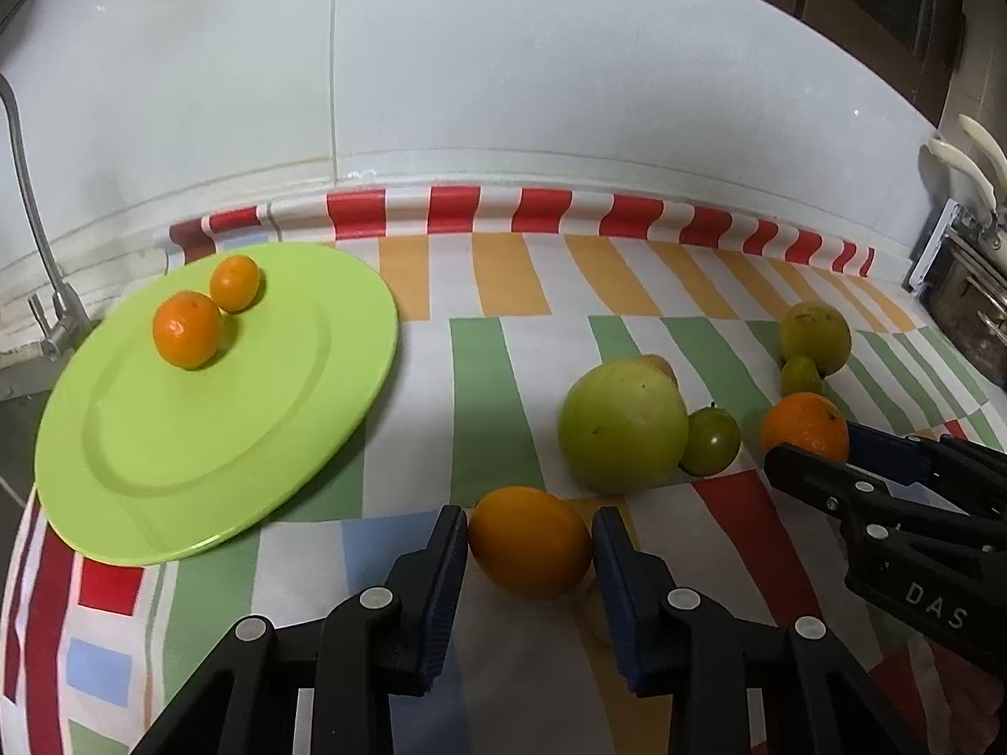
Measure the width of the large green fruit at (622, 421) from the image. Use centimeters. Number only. 4.7
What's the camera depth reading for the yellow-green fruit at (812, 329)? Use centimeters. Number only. 20.7
